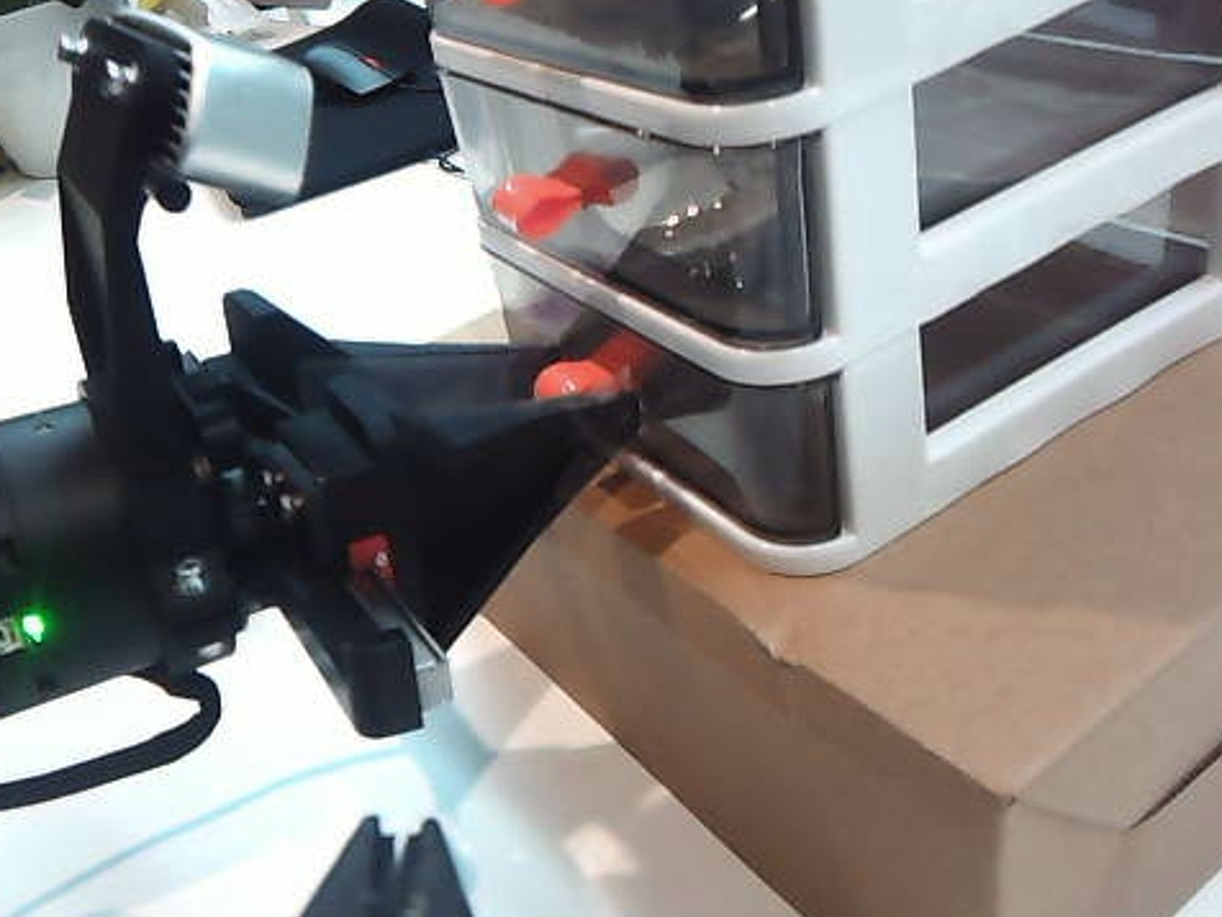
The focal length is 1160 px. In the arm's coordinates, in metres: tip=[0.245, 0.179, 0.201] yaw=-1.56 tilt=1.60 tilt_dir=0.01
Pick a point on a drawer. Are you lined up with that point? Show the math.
Drawer: pixel (730, 237)
Going straight down, the gripper lands: below the image
Error right in the image ≈ 0.046 m
Error up in the image ≈ 0.150 m
Image right, in the arm's axes = (cos(yaw), sin(yaw)) = (cos(-1.56), sin(-1.56)) = (0.011, -1.000)
Image up, in the arm's axes = (-sin(yaw), cos(yaw)) = (1.000, 0.011)
Move = error right × image right + error up × image up = 0.046 × (0.011, -1.000) + 0.150 × (1.000, 0.011) = (0.151, -0.044) m
New position = tip + move = (0.245, 0.179) + (0.151, -0.044) = (0.396, 0.135) m
Distance to move = √(0.151² + (-0.044)²) = 0.157 m
Lined up (within 0.02 m)? 0.157 ≥ 0.02, so no
